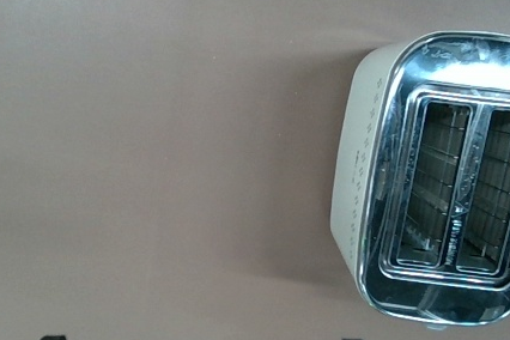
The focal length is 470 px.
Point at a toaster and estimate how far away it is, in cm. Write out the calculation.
Position in the image: (457, 123)
Edges: (416, 320), (475, 33)
Span in pixels = √((475 - 416)² + (320 - 33)²) = 293 px
Physical span ≈ 24.6 cm
Depth = focal length · physical span / span in pixels = 470 · 24.6 / 293 = 39.5 cm
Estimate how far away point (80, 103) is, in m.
0.562
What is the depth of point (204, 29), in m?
0.539
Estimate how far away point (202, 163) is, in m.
0.572
